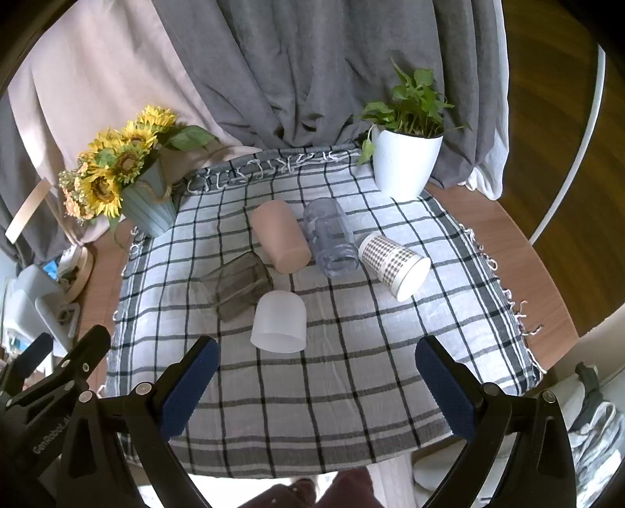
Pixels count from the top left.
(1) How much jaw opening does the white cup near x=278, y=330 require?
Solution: 6 cm
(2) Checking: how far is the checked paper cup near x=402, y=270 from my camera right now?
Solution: 29 cm
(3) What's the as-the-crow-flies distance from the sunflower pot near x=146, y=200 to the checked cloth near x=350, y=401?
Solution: 50 cm
